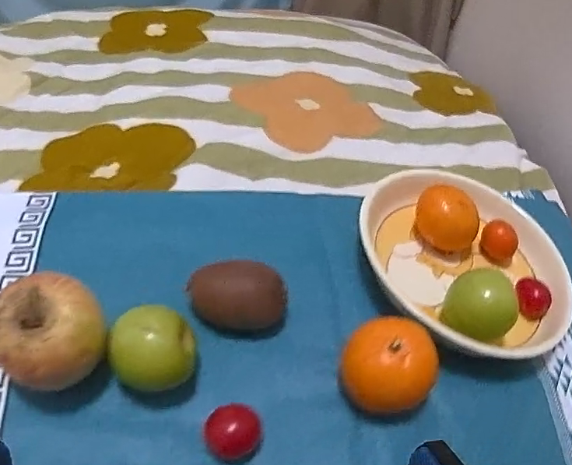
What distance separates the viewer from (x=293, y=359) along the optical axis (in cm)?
31.2

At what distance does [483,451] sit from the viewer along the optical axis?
282 millimetres

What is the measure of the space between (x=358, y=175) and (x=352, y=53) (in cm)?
47.3

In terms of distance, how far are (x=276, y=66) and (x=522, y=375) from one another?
2.784 feet

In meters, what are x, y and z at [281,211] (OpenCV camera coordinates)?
(-0.004, -0.018, 0.418)

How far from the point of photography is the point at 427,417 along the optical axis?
0.29m

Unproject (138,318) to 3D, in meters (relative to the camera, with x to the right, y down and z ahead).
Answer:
(-0.083, 0.048, 0.259)

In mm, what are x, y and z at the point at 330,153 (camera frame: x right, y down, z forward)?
(79, -138, 831)

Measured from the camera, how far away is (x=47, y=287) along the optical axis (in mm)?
246

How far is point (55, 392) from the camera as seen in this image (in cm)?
26.3

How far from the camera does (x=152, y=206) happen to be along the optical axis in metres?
0.40

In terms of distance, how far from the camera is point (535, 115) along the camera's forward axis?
1.11 m

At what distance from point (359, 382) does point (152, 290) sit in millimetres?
161

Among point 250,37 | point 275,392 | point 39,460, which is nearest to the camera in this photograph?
point 39,460

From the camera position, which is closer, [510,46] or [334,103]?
[334,103]

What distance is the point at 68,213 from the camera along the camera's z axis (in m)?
0.38

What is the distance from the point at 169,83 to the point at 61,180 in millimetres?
330

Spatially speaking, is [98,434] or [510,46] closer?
[98,434]

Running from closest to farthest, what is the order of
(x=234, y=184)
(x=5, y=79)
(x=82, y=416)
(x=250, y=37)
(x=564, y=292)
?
(x=82, y=416), (x=564, y=292), (x=234, y=184), (x=5, y=79), (x=250, y=37)

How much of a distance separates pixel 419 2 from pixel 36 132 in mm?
1260

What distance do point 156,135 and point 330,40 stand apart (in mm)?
590

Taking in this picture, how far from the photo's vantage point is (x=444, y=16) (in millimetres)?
1391
